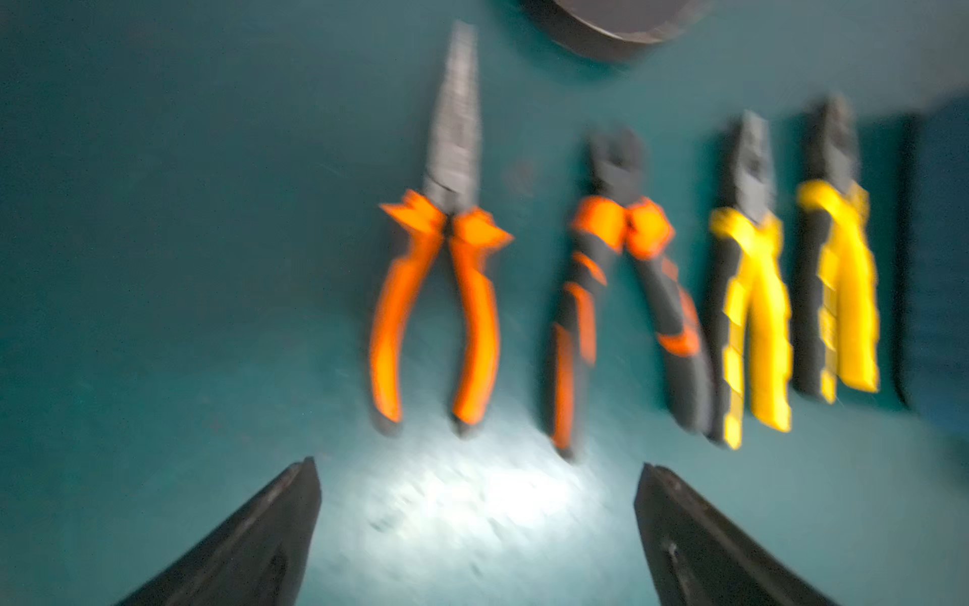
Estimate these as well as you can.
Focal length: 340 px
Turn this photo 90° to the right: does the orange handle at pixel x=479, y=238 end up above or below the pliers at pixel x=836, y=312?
Above
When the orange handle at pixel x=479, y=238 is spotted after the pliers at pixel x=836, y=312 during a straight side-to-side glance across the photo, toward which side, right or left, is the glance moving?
Left
